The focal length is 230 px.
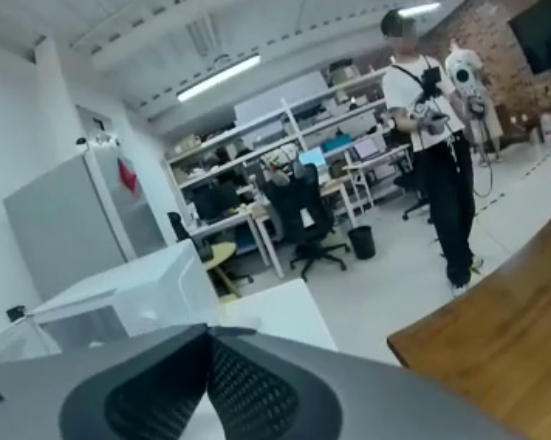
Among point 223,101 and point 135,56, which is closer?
point 135,56

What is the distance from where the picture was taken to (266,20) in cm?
252.6

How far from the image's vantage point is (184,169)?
3455 mm

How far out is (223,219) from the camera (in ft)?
10.07

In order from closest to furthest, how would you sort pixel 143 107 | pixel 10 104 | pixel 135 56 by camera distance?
1. pixel 10 104
2. pixel 135 56
3. pixel 143 107

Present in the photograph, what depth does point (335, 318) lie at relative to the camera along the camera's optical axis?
1.65m

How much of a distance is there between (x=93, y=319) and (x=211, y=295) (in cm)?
39.5

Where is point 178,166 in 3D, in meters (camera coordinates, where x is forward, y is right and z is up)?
(3.407, -1.494, 0.852)

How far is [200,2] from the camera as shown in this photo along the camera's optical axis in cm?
155.1

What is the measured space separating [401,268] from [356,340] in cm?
82.4

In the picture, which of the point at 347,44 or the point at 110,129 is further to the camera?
the point at 347,44

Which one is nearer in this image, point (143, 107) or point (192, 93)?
point (192, 93)

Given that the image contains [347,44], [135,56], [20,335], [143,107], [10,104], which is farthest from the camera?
[347,44]

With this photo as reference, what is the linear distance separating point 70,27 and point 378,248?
3480 mm

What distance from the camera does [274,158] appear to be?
75.44 inches

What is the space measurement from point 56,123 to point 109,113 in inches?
24.46

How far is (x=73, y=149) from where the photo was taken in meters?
1.16

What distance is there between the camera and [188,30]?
6.568ft

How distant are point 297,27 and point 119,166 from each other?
3.50 m

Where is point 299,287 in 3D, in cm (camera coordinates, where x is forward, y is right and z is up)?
(69.9, 7.5, -19.7)

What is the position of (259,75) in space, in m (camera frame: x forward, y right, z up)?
(3.514, -0.163, 2.373)

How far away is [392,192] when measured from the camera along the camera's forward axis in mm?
3918

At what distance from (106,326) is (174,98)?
358.1cm
